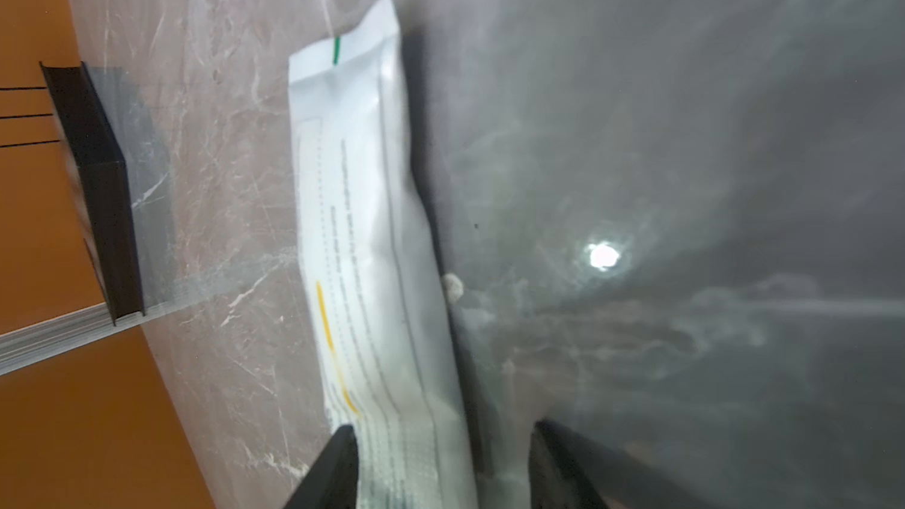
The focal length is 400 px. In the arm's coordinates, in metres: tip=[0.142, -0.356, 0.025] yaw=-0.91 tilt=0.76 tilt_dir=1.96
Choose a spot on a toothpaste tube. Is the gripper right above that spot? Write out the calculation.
Toothpaste tube: at (370, 250)
Going straight down, the gripper lands at: (456, 436)
Gap right in the image ≈ -0.019 m
Gap up in the image ≈ 0.042 m
Image right, in the arm's axes = (cos(yaw), sin(yaw)) = (cos(-0.91), sin(-0.91)) = (0.614, -0.790)
Image up, in the arm's axes = (-sin(yaw), cos(yaw)) = (0.790, 0.614)
Move = gap right × image right + gap up × image up = -0.019 × (0.614, -0.790) + 0.042 × (0.790, 0.614) = (0.022, 0.041) m
Goal = tip + move = (0.142, -0.356) + (0.022, 0.041) = (0.164, -0.315) m
Distance to move = √(0.022² + 0.041²) = 0.047 m
Lined up (within 0.02 m)? 0.047 ≥ 0.02, so no
